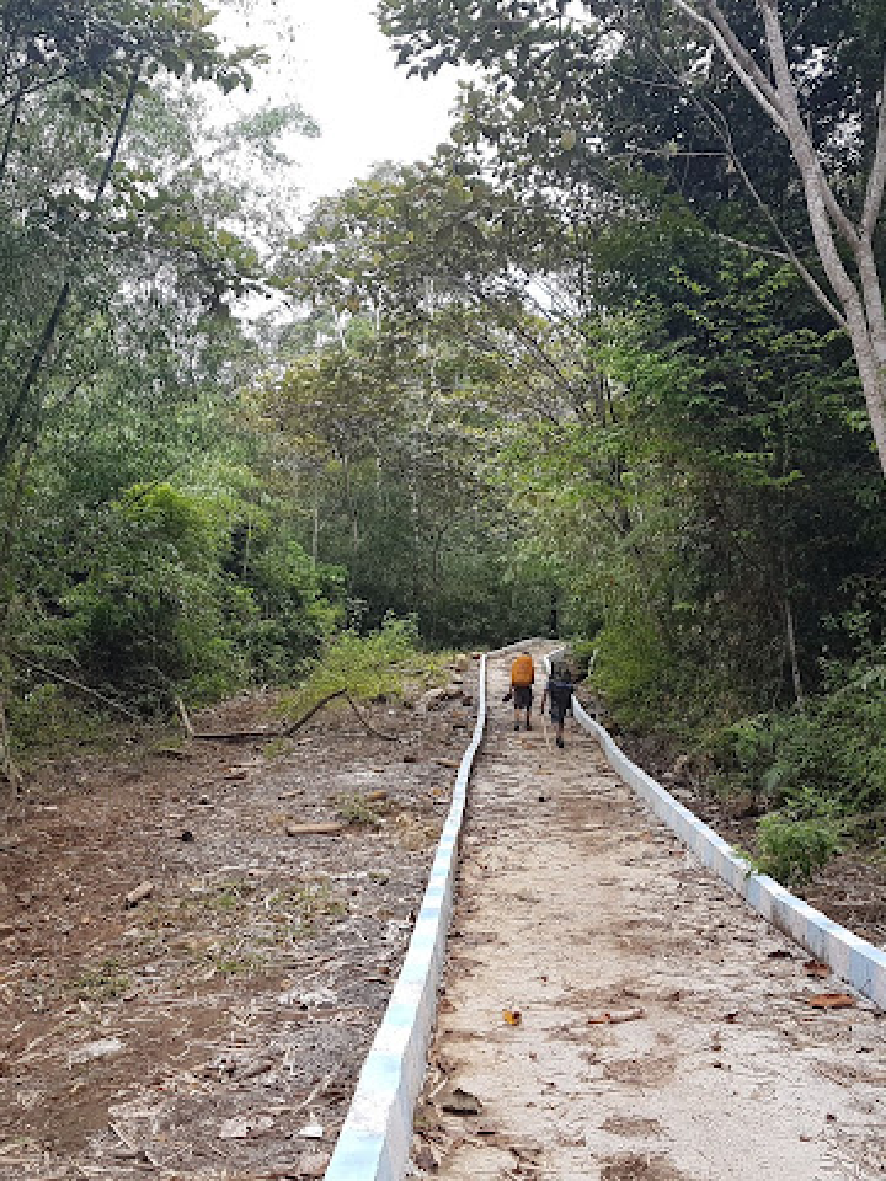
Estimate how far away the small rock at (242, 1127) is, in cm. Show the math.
Endpoints: (219, 1127), (272, 1126)
Actual size: about 17.2 cm
Size in the image = sqrt((272 - 219)^2 + (1127 - 1126)^2) = 53 px
Focal length: about 980 px
Distance from the camera = focal length * actual size / size in the image = 980 * 17.2 / 53 = 318.0 cm
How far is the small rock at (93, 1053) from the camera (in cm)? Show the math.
Endpoints: (68, 1057), (124, 1045)
Actual size: about 22.4 cm
Size in the image = sqrt((124 - 68)^2 + (1057 - 1045)^2) = 57 px
Distance from the camera = focal length * actual size / size in the image = 980 * 22.4 / 57 = 385.1 cm
